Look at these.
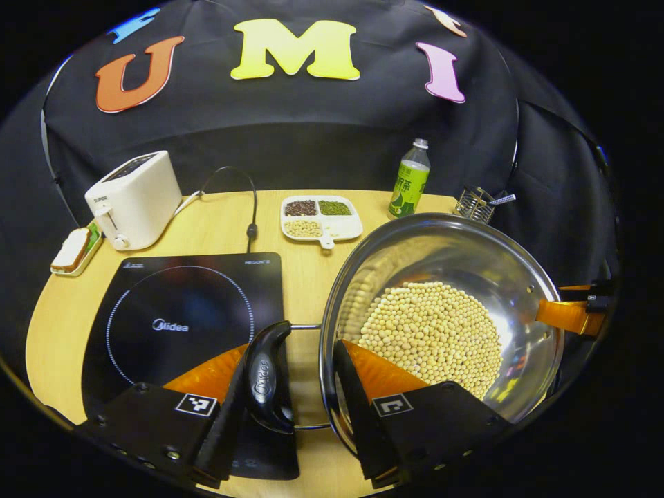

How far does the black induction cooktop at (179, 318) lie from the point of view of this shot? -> 194 millimetres
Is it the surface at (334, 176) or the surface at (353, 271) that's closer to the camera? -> the surface at (353, 271)
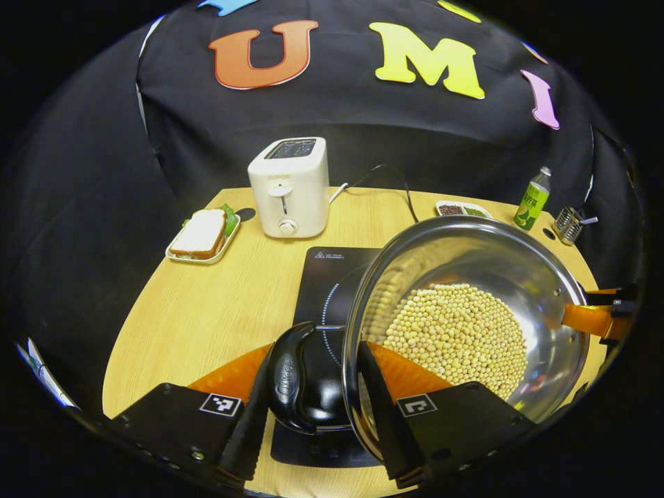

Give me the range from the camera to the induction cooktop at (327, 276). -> 285 millimetres
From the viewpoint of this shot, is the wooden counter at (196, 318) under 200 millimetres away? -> no
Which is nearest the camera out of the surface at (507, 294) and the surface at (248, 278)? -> the surface at (507, 294)
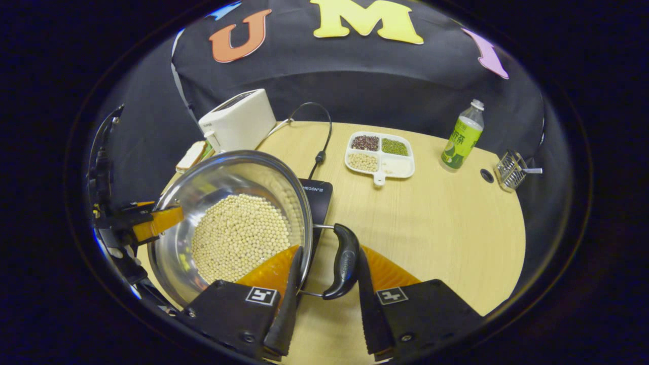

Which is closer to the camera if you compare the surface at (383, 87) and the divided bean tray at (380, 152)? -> the divided bean tray at (380, 152)
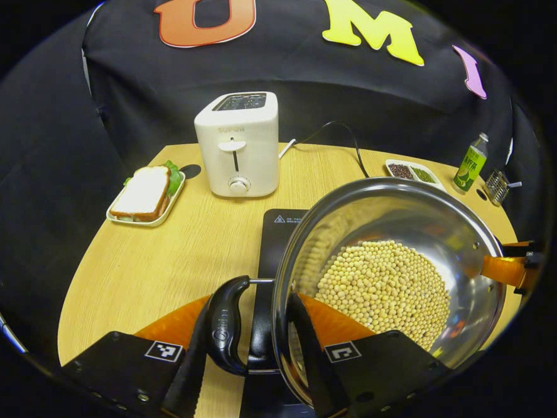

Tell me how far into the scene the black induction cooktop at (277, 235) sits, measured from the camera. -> 235 millimetres
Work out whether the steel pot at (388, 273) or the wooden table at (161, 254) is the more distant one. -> the wooden table
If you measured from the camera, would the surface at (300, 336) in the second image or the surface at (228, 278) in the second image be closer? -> the surface at (300, 336) in the second image
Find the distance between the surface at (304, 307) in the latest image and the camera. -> 113 millimetres
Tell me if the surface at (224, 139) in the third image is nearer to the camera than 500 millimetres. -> yes
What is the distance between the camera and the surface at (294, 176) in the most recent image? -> 381 millimetres
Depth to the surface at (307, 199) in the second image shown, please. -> 340 millimetres
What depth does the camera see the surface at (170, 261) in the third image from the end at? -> 349 millimetres
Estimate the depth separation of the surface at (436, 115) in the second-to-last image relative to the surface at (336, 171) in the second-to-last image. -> 83 millimetres
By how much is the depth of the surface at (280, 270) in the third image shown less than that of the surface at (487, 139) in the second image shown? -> 354 millimetres
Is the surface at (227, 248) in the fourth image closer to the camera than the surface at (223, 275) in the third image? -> no
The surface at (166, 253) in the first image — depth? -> 316 millimetres
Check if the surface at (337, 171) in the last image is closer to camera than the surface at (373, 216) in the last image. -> no
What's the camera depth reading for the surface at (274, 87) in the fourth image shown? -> 415 millimetres
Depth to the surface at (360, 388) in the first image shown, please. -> 77 millimetres
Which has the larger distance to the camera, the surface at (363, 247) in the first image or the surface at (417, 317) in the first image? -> the surface at (417, 317) in the first image
